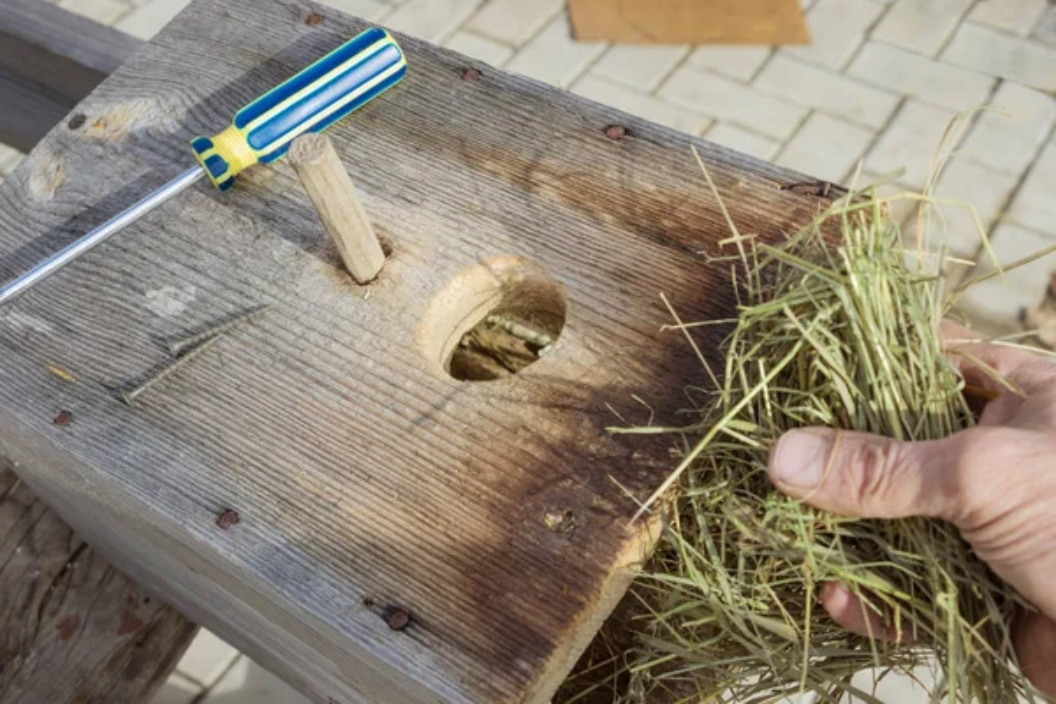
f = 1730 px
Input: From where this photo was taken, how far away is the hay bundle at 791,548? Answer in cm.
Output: 54.5 cm
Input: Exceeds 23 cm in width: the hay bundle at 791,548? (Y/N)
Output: N
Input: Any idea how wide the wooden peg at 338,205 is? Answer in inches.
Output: 0.6 in
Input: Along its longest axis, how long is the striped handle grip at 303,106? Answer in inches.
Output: 3.3 in
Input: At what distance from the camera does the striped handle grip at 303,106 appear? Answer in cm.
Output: 63.6 cm
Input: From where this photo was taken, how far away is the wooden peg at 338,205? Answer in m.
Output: 0.582 m
